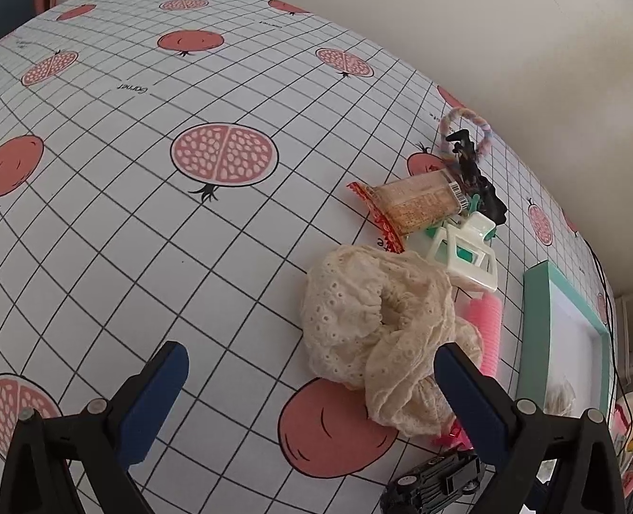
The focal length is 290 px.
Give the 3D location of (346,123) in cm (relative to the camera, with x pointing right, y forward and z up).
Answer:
(2.5, 22.7, 11.2)

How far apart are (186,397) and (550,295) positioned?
27.8 centimetres

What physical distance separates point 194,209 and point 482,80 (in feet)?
1.47

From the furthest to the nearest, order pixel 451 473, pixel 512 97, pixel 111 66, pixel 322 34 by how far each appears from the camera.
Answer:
pixel 512 97 > pixel 322 34 > pixel 111 66 > pixel 451 473

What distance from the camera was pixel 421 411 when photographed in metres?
0.13

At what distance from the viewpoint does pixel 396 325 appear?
0.14m

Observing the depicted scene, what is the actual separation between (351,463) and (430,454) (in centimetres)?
5.5

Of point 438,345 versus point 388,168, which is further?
point 388,168

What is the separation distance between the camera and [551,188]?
38.9 centimetres

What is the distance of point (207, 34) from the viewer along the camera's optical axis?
23.1cm

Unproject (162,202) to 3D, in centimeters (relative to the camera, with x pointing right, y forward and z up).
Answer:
(-8.8, 14.7, 3.2)

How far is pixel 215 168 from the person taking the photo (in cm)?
16.7

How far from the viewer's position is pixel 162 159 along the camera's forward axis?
0.516 feet

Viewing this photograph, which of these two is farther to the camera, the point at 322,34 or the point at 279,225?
the point at 322,34

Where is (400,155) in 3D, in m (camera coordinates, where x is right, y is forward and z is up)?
(0.073, 0.234, 0.088)

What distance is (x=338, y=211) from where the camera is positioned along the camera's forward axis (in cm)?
18.5

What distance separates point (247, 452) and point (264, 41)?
360 mm

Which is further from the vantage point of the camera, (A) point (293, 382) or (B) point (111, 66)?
(B) point (111, 66)

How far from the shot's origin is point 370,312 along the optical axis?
0.434 feet

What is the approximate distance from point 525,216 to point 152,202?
0.38m

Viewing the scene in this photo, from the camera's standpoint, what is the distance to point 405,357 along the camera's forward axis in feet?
0.39

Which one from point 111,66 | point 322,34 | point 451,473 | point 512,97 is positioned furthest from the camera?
point 512,97

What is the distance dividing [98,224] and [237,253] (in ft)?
0.28
